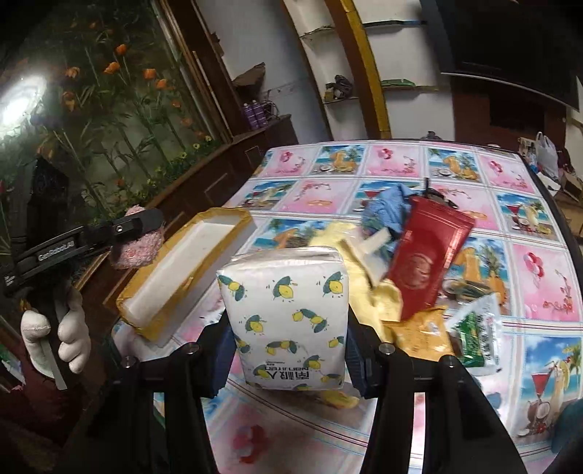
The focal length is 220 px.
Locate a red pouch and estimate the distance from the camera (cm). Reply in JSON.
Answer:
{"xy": [426, 259], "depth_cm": 19.7}

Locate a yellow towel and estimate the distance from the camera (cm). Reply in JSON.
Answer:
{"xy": [364, 281], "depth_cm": 21.5}

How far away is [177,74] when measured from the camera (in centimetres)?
96.9

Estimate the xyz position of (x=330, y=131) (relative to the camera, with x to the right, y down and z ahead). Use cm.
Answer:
(28.8, -79.5, 138.7)

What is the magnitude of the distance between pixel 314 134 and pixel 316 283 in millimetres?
1835

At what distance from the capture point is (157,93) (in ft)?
2.995

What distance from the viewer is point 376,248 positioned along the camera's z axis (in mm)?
233

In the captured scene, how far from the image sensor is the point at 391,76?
103.3 cm

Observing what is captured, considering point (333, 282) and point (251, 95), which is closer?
point (333, 282)

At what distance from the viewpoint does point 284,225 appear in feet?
1.349

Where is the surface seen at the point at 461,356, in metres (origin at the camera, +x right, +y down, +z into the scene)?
(0.161, 0.102, 0.143)

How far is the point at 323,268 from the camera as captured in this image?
85mm

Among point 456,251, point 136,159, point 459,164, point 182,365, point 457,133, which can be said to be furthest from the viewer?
point 457,133

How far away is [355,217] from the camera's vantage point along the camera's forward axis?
0.362 metres

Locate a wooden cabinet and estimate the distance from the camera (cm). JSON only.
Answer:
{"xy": [226, 164], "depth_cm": 136.4}

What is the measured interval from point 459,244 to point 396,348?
17.9 cm

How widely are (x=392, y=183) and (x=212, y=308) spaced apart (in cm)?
39.5

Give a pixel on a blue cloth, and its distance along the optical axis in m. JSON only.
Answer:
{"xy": [390, 208], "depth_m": 0.279}

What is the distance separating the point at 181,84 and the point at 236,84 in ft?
1.421

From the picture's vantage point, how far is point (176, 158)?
113.2 centimetres

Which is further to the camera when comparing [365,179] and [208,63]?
[208,63]
